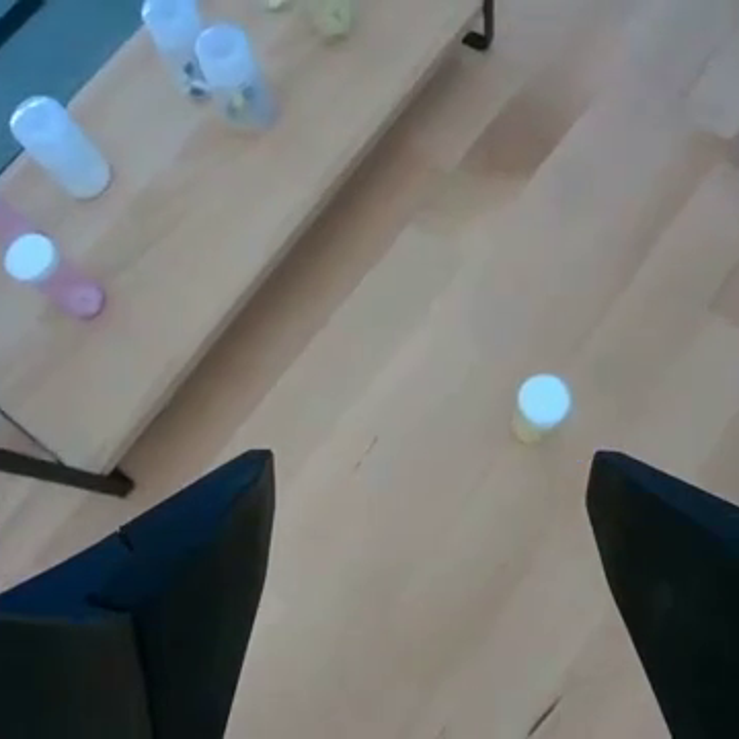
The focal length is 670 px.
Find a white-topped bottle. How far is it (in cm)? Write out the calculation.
Position in the image: (56, 142)
Edges: (41, 164), (83, 130)
Size in the image = √((83 − 41)² + (164 − 130)²) = 54 px
True size ≈ 3.2 cm
Distance from the camera = focal length × true size / size in the image = 670 × 3.2 / 54 = 39.7 cm
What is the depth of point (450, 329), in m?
0.425
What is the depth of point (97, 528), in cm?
41.1
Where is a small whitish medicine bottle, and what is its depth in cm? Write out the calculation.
Position in the image: (542, 391)
Edges: (520, 389), (556, 426)
Size in the image = √((556 − 520)² + (426 − 389)²) = 52 px
True size ≈ 2.6 cm
Distance from the camera = focal length × true size / size in the image = 670 × 2.6 / 52 = 33.5 cm
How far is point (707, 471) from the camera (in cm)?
38.2
